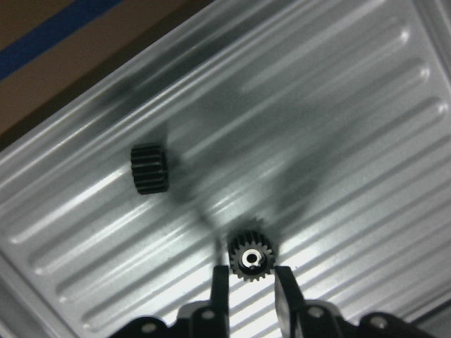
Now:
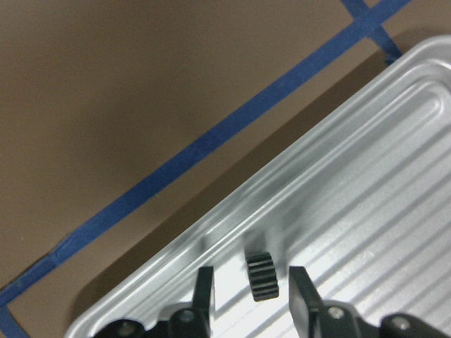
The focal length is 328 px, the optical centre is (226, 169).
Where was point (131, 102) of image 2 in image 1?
out of view
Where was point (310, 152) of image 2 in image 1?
[224, 33]
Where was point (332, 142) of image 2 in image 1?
[253, 24]
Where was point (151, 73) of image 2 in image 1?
out of view
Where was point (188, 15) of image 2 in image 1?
out of view
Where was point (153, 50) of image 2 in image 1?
out of view
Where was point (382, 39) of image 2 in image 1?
out of view
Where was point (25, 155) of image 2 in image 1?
out of view
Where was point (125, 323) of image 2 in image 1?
on the gripper
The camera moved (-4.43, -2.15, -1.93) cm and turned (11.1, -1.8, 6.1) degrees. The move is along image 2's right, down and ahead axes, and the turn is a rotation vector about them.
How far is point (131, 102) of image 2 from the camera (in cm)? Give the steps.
Match in image 1: out of view, so can't triangulate
Depth ~ 16.8 cm
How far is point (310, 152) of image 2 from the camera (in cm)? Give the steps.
Match in image 1: (224, 33)
Lens distortion: small
Corrected for the turn = (224, 33) rotated by (-11.1, 1.8, -6.1) degrees = (224, 103)
Parallax in x = 224 - 310 = -86 px
Pixels from centre = 224 - 226 = -2 px
Depth = (focal length * move right - pixels from centre * move ahead) / parallax = (328 * (-4.43) - (-2) * (-1.93)) / (-86) = (-1453.04 - 3.86) / (-86) = -1456.9 / (-86) = 16.9 cm
